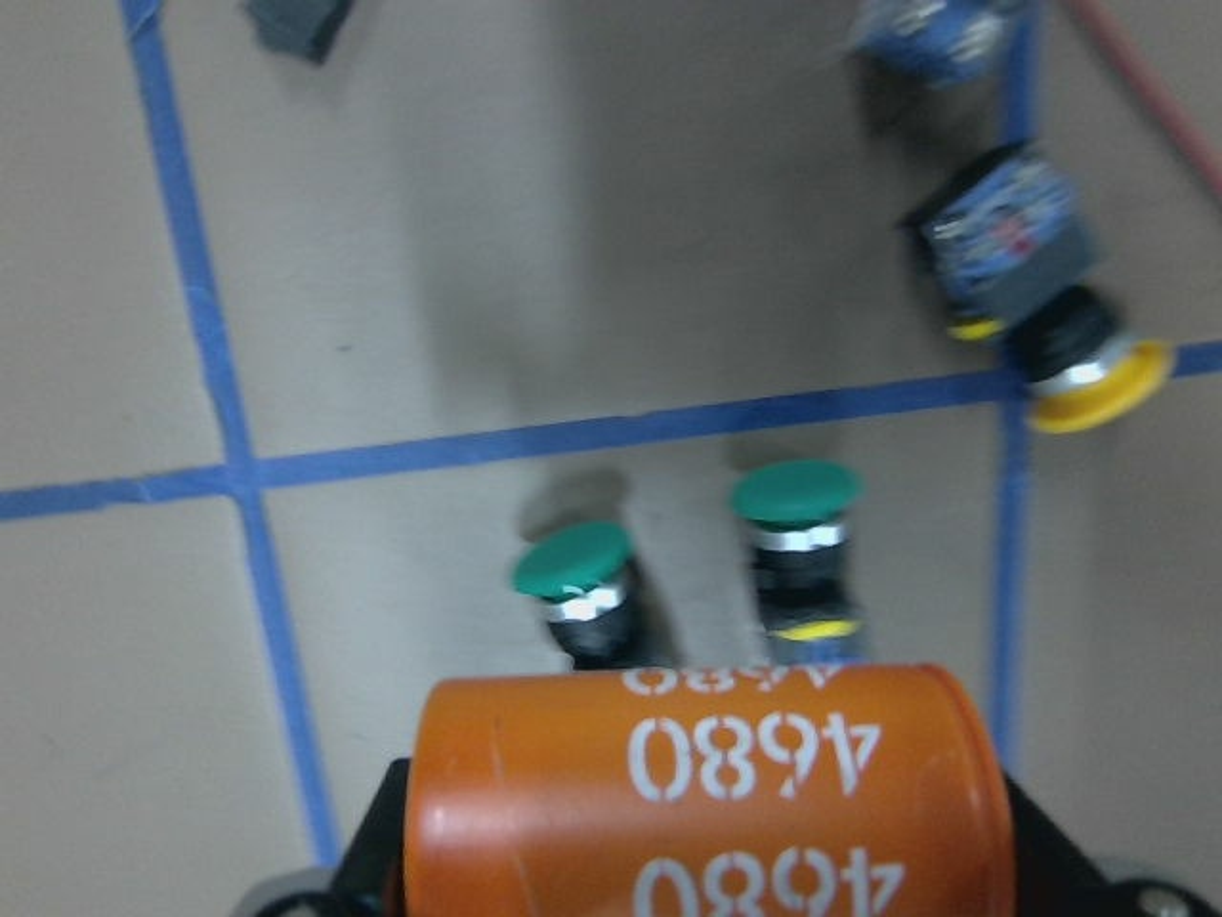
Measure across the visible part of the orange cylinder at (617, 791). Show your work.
Real size ≈ 7.4 cm
Endpoints: (409, 791), (1003, 791)
Size in the image = 1003 − 409 = 594 px
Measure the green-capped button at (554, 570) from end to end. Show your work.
Real size ≈ 3.6 cm
Endpoints: (515, 590), (625, 535)
Size in the image = √((625 − 515)² + (590 − 535)²) = 123 px
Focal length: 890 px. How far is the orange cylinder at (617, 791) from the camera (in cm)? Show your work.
Distance = focal length × real size ÷ size in the image = 890 × 7.4 ÷ 594 = 11.1 cm
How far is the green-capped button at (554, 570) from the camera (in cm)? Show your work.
Distance = focal length × real size ÷ size in the image = 890 × 3.6 ÷ 123 = 26.0 cm
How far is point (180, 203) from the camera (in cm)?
25.4
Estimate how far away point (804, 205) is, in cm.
26.0
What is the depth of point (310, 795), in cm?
30.9
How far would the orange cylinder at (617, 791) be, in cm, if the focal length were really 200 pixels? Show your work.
Distance = focal length × real size ÷ size in the image = 200 × 7.4 ÷ 594 = 2.5 cm
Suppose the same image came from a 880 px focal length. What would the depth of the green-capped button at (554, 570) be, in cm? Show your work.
Distance = focal length × real size ÷ size in the image = 880 × 3.6 ÷ 123 = 25.8 cm
